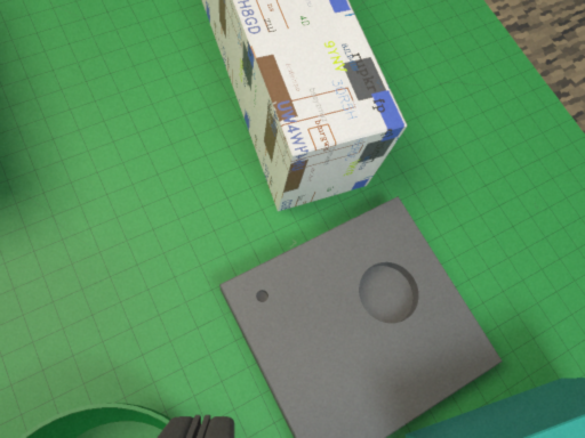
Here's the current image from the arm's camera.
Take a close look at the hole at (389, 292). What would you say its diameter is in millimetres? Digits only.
28
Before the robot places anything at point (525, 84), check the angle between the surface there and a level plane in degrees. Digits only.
0
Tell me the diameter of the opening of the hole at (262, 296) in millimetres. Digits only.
5
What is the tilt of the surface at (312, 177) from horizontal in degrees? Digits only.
90
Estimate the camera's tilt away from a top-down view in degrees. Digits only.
21
